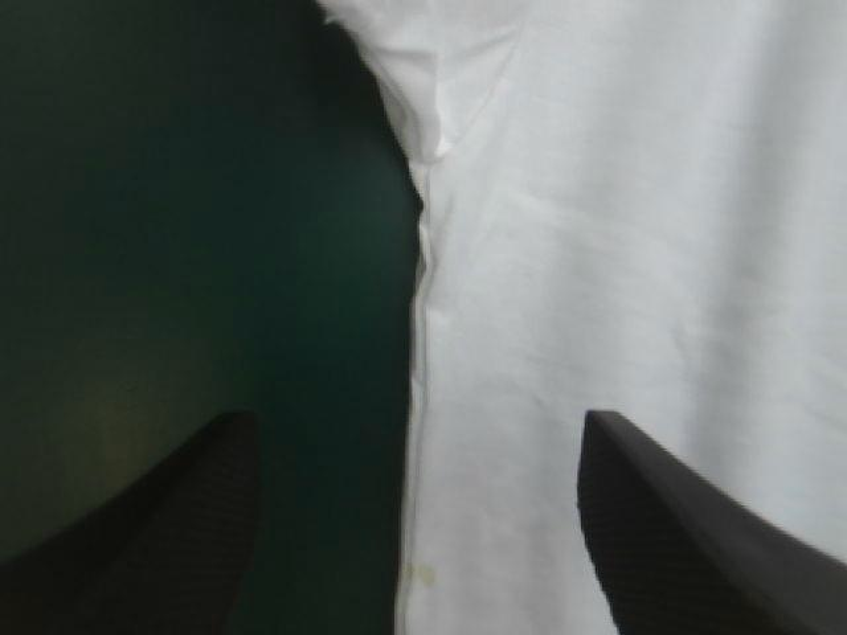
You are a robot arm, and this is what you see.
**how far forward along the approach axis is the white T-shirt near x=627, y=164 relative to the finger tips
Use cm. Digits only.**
5.9

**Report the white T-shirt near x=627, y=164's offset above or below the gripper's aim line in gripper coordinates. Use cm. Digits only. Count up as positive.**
4.3

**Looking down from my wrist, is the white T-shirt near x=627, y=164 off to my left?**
Nope

